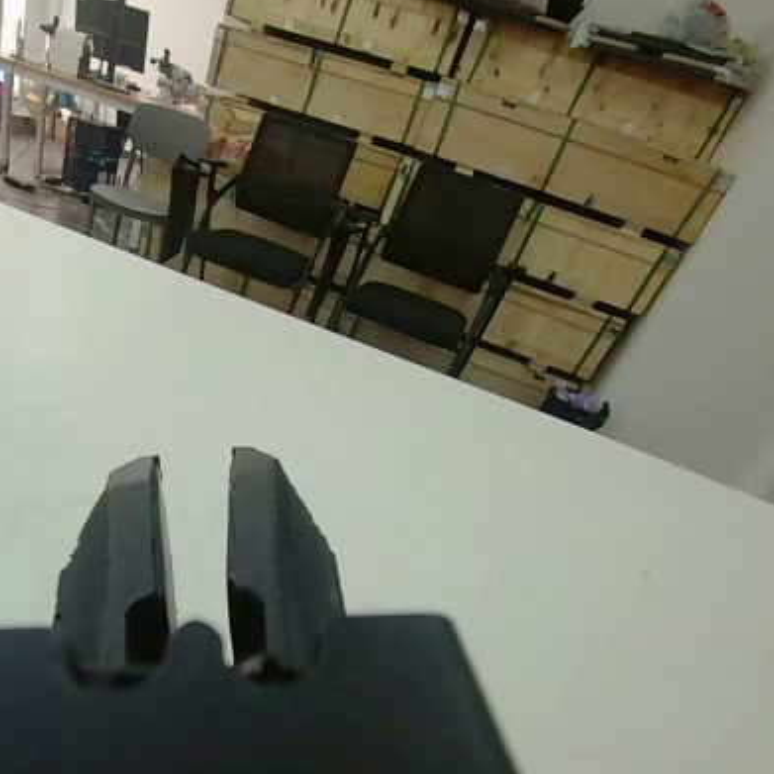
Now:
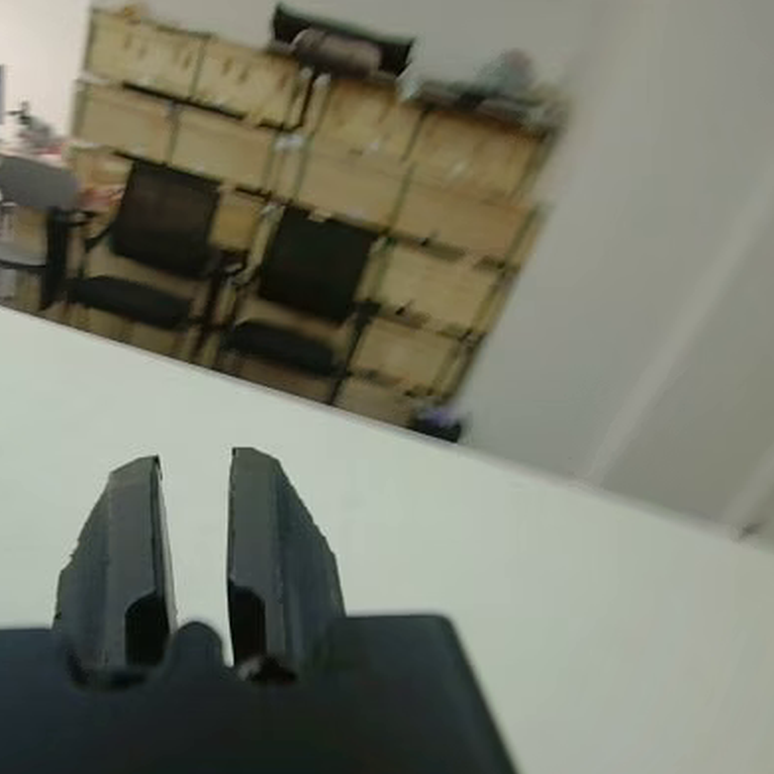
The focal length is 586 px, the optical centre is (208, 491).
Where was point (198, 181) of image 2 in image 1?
[334, 132]
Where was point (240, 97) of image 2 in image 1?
[387, 44]
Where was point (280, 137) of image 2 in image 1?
[427, 87]
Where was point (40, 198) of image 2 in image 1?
[169, 147]
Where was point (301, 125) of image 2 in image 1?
[452, 74]
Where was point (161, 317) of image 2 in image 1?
[278, 274]
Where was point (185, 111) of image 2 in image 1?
[326, 59]
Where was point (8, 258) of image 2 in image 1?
[134, 207]
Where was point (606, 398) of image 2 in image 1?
[772, 401]
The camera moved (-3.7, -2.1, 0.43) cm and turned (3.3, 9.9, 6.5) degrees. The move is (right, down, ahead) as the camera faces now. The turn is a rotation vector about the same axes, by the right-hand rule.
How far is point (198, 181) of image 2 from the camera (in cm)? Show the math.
In image 1: (334, 132)
Lens distortion: small
With the camera's turn undone = (334, 132) rotated by (-3.3, -9.9, -6.5) degrees = (191, 176)
Disparity in x = 191 − 198 = -7 px, too small to triangulate
Estimated depth ≈ 271.9 cm
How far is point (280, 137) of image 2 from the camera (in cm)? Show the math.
In image 1: (427, 87)
Lens distortion: small
With the camera's turn undone = (427, 87) rotated by (-3.3, -9.9, -6.5) degrees = (271, 135)
Disparity in x = 271 − 280 = -9 px, too small to triangulate
Estimated depth ≈ 285.4 cm
